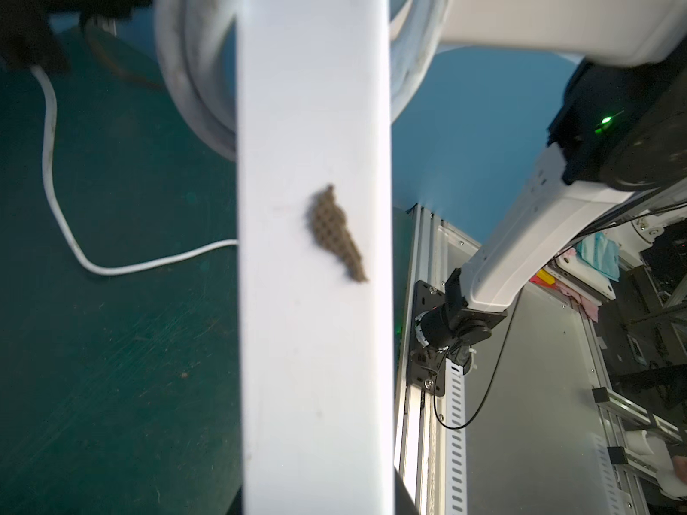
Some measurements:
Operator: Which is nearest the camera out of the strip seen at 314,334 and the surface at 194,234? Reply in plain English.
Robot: In the comparison between the strip seen at 314,334 and the surface at 194,234, the closer to the camera is the strip seen at 314,334.
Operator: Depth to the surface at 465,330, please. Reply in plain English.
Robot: In camera coordinates, the surface at 465,330 has a depth of 426mm.
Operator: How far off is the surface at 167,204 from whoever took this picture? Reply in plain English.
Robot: The surface at 167,204 has a depth from the camera of 391mm.
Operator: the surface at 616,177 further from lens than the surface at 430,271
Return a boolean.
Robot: false
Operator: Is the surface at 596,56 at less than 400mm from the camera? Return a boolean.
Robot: true
